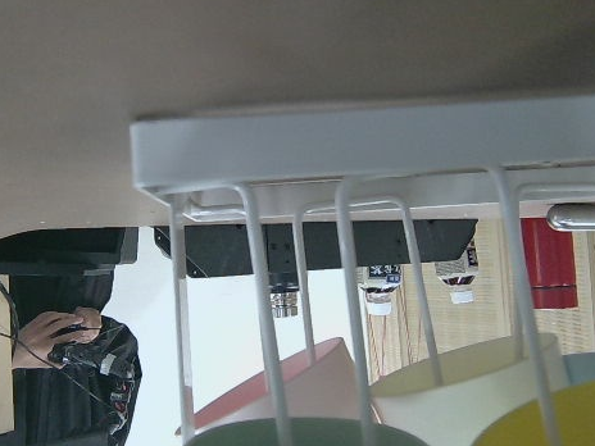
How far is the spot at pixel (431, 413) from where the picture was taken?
The depth is 21.1 centimetres.
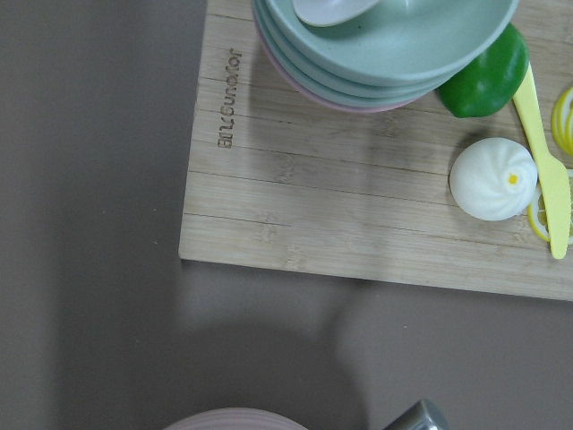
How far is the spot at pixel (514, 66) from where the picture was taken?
The depth is 26.6 centimetres.
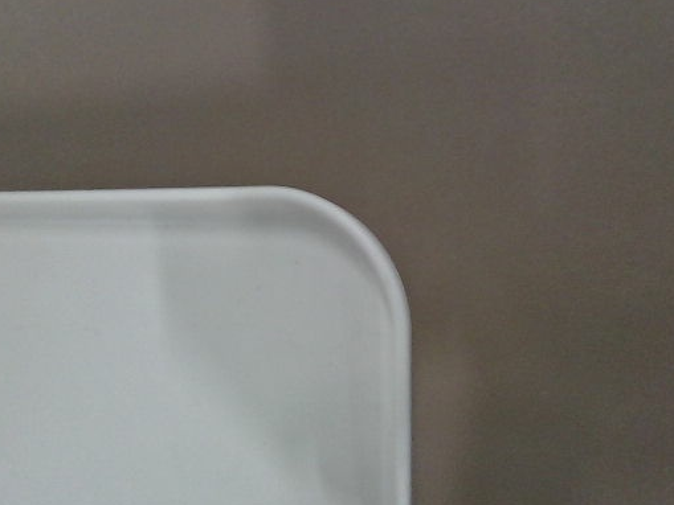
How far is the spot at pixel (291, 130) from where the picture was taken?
The depth is 21.9 centimetres.
